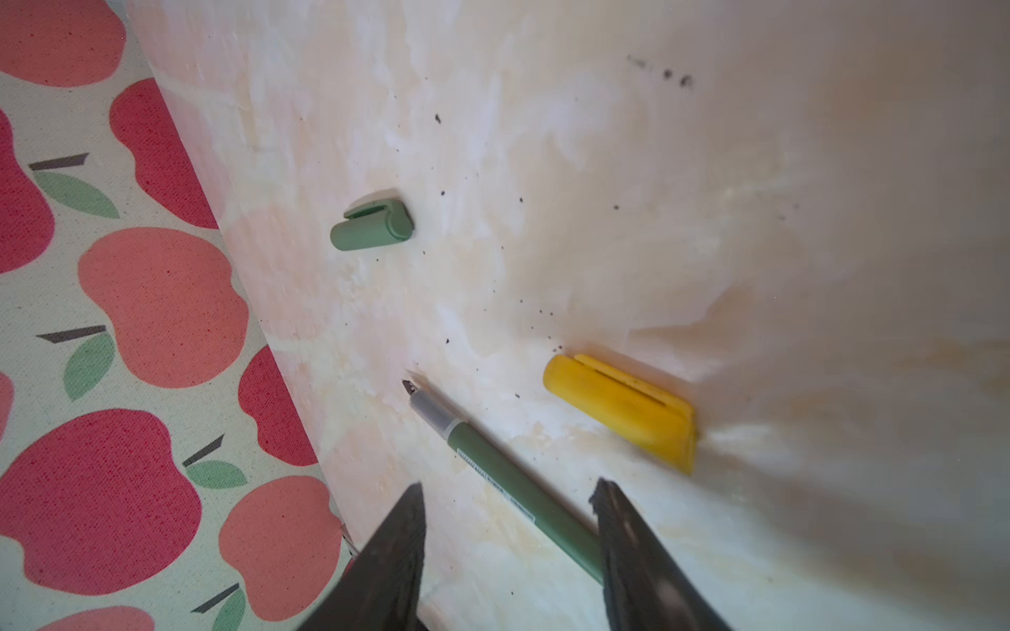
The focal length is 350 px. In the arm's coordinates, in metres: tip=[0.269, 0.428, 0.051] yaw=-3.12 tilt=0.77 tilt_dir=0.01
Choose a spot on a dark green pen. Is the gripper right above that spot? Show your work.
Dark green pen: pixel (566, 531)
Going straight down, the gripper lands at: (576, 429)
Gap right in the picture ≈ 0.004 m
Gap up in the picture ≈ -0.037 m
Picture right, in the arm's axes = (cos(yaw), sin(yaw)) = (cos(-3.12), sin(-3.12)) = (-1.000, -0.022)
Picture up, in the arm's axes = (-sin(yaw), cos(yaw)) = (0.022, -1.000)
Move = gap right * picture right + gap up * picture up = 0.004 * (-1.000, -0.022) + (-0.037) * (0.022, -1.000) = (-0.005, 0.037) m
New position = tip + move = (0.269, 0.428) + (-0.005, 0.037) = (0.264, 0.465) m
Distance to move = sqrt((-0.005)^2 + 0.037^2) = 0.037 m
Lined up (within 0.02 m)? 0.037 >= 0.02, so no
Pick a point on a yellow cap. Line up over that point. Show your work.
Yellow cap: pixel (639, 410)
Going straight down, the gripper lands at: (576, 429)
Gap right in the picture ≈ 0.022 m
Gap up in the picture ≈ 0.027 m
Picture right, in the arm's axes = (cos(yaw), sin(yaw)) = (cos(-3.12), sin(-3.12)) = (-1.000, -0.022)
Picture up, in the arm's axes = (-sin(yaw), cos(yaw)) = (0.022, -1.000)
Move = gap right * picture right + gap up * picture up = 0.022 * (-1.000, -0.022) + 0.027 * (0.022, -1.000) = (-0.021, -0.027) m
New position = tip + move = (0.269, 0.428) + (-0.021, -0.027) = (0.248, 0.401) m
Distance to move = sqrt((-0.021)^2 + (-0.027)^2) = 0.034 m
Lined up before moving (within 0.02 m)? 0.034 >= 0.02, so no
